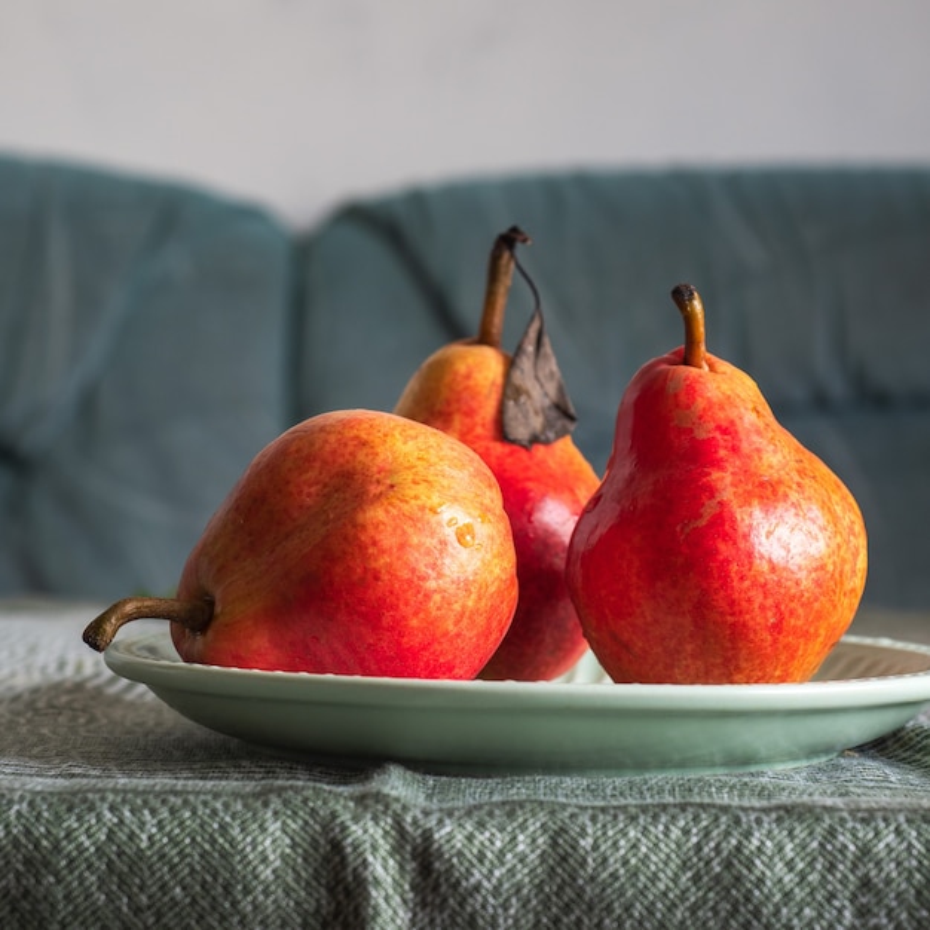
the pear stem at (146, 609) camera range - 46.2 centimetres
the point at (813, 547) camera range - 47.0 centimetres
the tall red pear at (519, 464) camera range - 53.0 centimetres
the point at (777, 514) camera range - 46.8 centimetres
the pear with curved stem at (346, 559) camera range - 45.1 centimetres
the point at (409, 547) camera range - 45.3 centimetres
